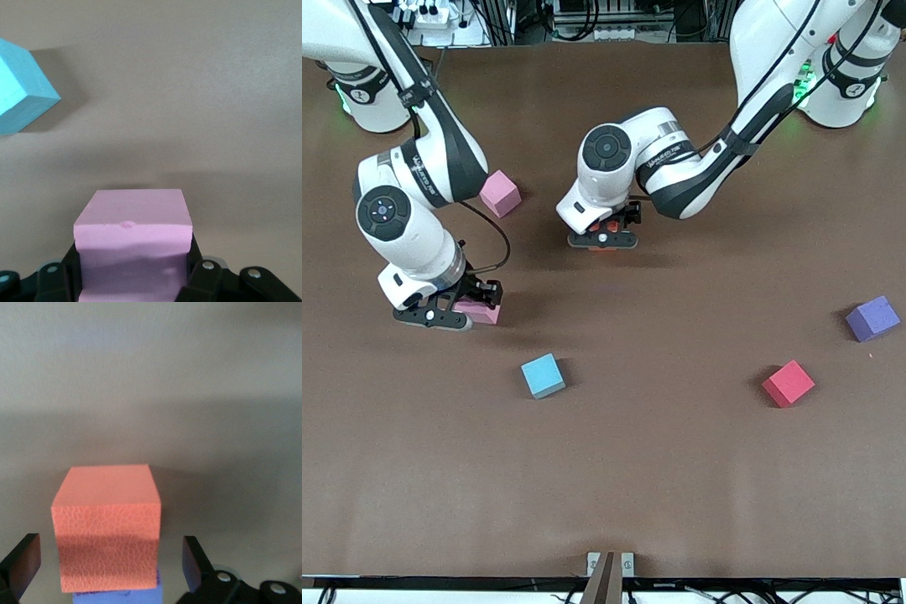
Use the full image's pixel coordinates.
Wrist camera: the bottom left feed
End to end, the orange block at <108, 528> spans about 0.079 m.
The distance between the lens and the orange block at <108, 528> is 0.127 m.
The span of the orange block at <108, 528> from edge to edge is 0.055 m.
